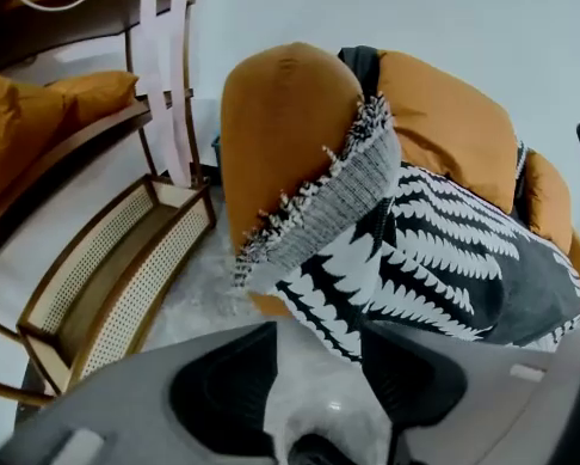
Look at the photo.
In camera coordinates, point (402,242) has a depth of 0.201 m.
Of point (240,319) and point (408,177), the one with the larger depth is point (240,319).
Point (161,325) sits 0.409 m from the camera.
The actual distance between point (240,319) and point (471,178) is close to 0.719 m.
In this image, the depth of point (187,138) is roughly 0.401 m.
Point (211,261) lies at roughly 0.545 m from the camera.
